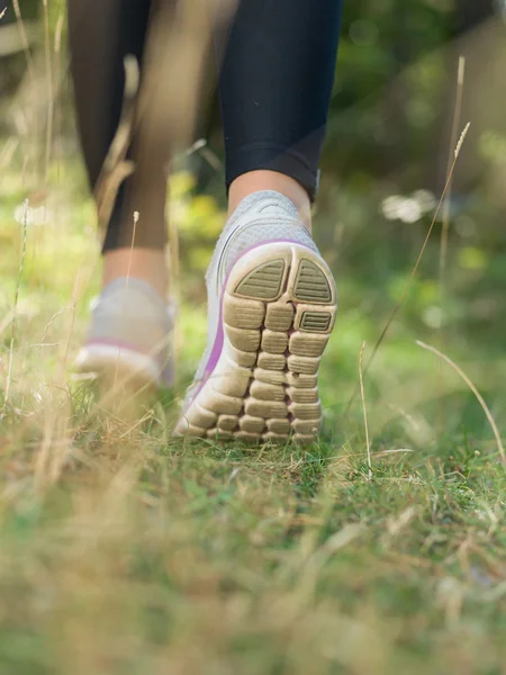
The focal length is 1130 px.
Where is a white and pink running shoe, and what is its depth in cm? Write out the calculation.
Pixel: (262, 329)
Opposite edges: (249, 441), (278, 194)
Apparent span = sqrt((278 - 249)^2 + (441 - 194)^2) = 249 px
Physical span: about 20.4 cm
Distance = focal length * physical span / apparent span = 1130 * 20.4 / 249 = 92.6 cm
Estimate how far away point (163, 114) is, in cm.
113.7
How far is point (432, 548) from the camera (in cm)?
76.0
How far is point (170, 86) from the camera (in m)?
1.128
